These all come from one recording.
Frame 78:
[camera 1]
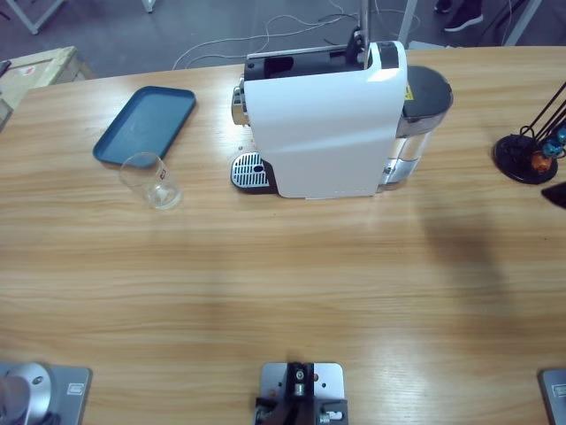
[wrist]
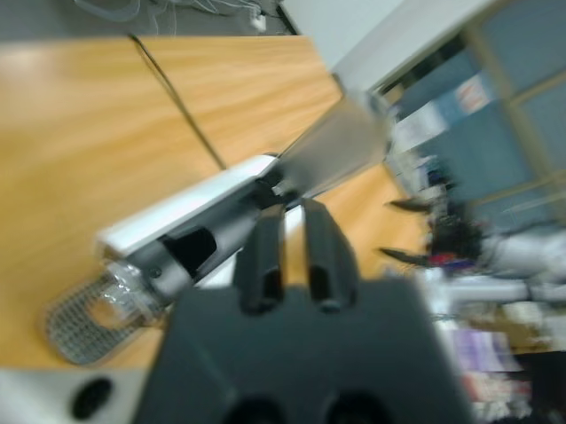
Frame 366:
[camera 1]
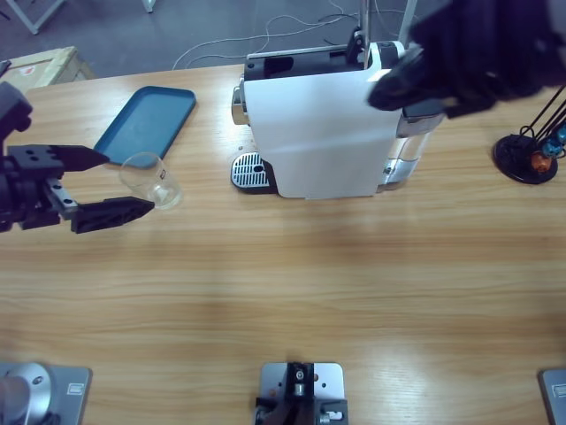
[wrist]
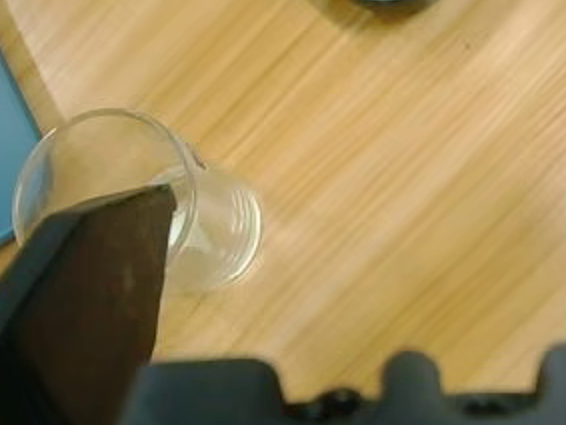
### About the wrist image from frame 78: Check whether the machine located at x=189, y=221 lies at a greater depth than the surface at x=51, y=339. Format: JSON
{"estimate": false}

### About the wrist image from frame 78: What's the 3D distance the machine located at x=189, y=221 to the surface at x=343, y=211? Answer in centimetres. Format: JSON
{"estimate_cm": 53.4}

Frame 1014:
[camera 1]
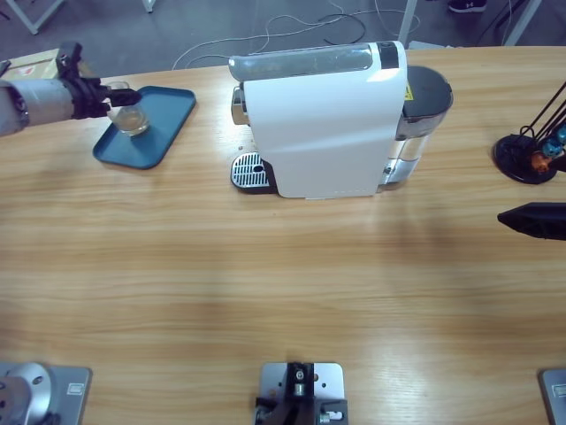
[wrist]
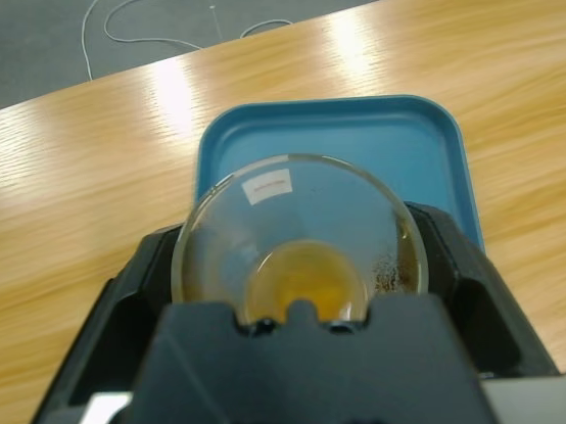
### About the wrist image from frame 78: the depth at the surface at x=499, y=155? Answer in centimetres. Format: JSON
{"estimate_cm": 194.0}

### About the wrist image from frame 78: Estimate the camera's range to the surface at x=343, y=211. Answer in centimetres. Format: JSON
{"estimate_cm": 69.6}

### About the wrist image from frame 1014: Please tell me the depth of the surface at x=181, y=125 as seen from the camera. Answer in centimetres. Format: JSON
{"estimate_cm": 23.2}

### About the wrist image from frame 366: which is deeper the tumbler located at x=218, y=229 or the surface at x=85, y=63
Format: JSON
{"estimate": "surface at x=85, y=63"}

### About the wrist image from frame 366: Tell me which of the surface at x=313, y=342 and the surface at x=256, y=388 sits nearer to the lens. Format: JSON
{"estimate": "surface at x=256, y=388"}

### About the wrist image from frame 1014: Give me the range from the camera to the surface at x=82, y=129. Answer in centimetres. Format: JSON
{"estimate_cm": 24.0}

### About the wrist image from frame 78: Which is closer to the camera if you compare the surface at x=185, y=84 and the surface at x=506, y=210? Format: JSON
{"estimate": "surface at x=185, y=84"}

